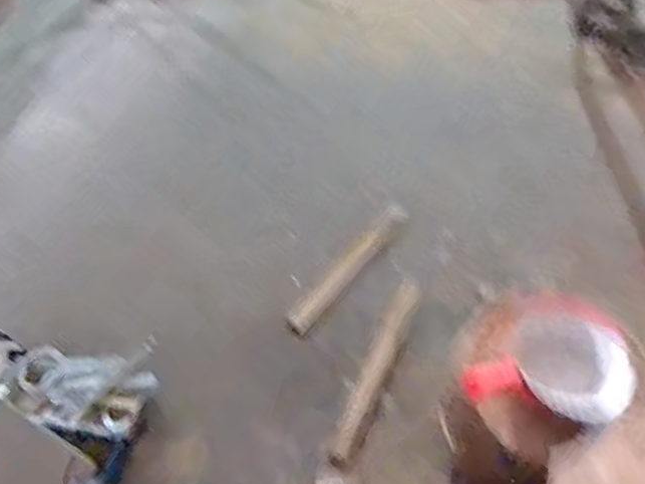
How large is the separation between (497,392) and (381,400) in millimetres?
488

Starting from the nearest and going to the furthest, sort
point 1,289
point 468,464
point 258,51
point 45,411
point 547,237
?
point 468,464 < point 45,411 < point 547,237 < point 1,289 < point 258,51

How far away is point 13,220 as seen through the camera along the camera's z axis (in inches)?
78.25

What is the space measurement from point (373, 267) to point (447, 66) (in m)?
0.745

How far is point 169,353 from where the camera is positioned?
4.920ft

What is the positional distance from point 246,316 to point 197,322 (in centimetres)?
12.5

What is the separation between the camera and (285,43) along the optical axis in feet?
7.534

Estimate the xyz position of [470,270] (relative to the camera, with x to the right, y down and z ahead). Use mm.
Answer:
(387, 74, 1584)

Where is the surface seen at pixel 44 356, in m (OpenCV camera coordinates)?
(-0.696, 0.287, 1.496)

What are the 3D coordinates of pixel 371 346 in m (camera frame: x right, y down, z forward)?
(0.123, 0.262, 1.519)

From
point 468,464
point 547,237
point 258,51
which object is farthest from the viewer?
point 258,51

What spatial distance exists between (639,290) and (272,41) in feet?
5.010

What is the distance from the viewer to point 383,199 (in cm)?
172.7

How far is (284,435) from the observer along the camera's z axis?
1.446 meters

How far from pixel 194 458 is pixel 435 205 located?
90.9cm

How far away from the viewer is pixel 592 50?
202.4 cm

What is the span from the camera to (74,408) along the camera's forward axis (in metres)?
1.429

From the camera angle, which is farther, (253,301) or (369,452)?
(253,301)

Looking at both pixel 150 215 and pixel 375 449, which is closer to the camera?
pixel 375 449

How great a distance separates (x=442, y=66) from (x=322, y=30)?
580mm

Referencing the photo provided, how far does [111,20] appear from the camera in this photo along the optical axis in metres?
2.174

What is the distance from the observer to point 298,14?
7.546 ft

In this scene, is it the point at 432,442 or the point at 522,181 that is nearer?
the point at 432,442
